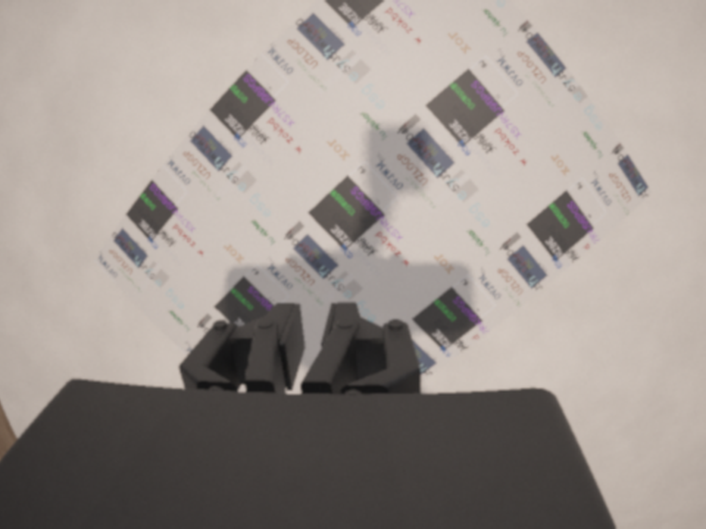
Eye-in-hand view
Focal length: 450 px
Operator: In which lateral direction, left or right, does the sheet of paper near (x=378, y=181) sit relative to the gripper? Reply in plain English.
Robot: With the gripper as reference, the sheet of paper near (x=378, y=181) sits to the right.
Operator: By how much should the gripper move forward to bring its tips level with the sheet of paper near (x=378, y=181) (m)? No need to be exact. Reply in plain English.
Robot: Ignoring sideways offset, the sheet of paper near (x=378, y=181) is ahead of the fingertips along the approach axis by 0.11m.
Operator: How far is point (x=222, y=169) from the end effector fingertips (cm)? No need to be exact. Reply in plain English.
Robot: Point (x=222, y=169) lies roughly 13cm from the fingertips.
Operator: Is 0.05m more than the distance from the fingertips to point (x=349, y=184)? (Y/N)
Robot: N
